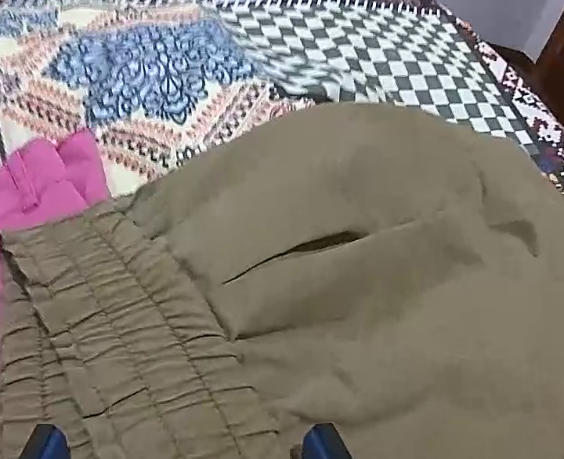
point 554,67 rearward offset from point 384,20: 147.4 cm
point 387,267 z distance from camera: 18.5 cm
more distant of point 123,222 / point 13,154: point 13,154
